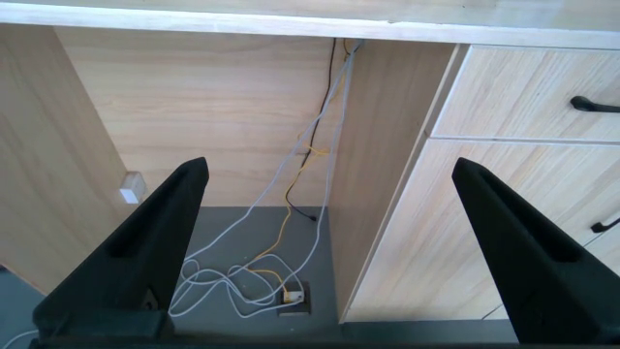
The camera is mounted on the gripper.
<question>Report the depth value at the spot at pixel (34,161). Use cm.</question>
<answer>Depth: 78.6 cm.</answer>
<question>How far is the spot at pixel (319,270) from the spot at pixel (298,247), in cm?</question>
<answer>About 12.1 cm.</answer>
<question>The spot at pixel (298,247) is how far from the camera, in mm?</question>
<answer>Depth: 1274 mm.</answer>
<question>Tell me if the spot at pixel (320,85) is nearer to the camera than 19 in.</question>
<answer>No</answer>
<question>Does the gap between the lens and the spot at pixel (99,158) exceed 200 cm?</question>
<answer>No</answer>
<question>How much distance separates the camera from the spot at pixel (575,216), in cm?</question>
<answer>Close to 56.5 cm.</answer>
